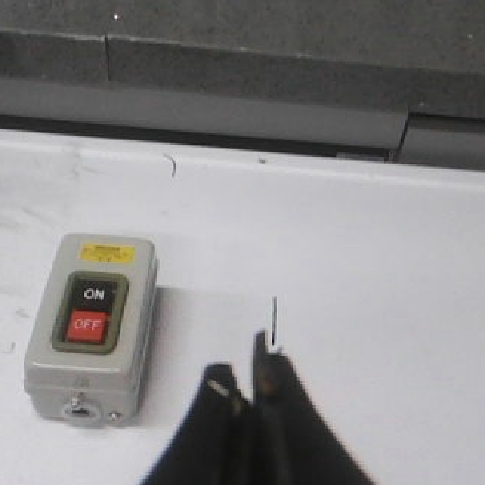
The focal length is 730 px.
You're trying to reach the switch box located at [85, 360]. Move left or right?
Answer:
left
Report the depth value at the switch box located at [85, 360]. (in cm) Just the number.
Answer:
36.4
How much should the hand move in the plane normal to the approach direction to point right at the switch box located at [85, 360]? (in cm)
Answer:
left 8.0, down 12.3
